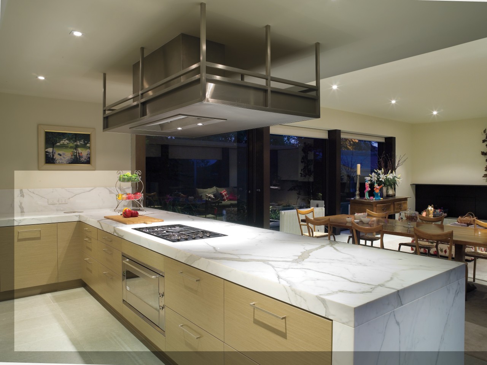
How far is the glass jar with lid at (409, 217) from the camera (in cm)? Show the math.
Endpoints: (399, 218), (418, 218)
Real span ≈ 24.8 cm
Span in the image = 418 − 399 = 19 px
Focal length ≈ 340 px
Depth = focal length × real span ÷ span in the image = 340 × 24.8 ÷ 19 = 443.8 cm
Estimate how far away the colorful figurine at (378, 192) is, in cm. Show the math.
Endpoints: (377, 184), (376, 200)
Real span ≈ 30.4 cm
Span in the image = √((377 − 376)² + (200 − 184)²) = 16 px
Depth = focal length × real span ÷ span in the image = 340 × 30.4 ÷ 16 = 646.0 cm
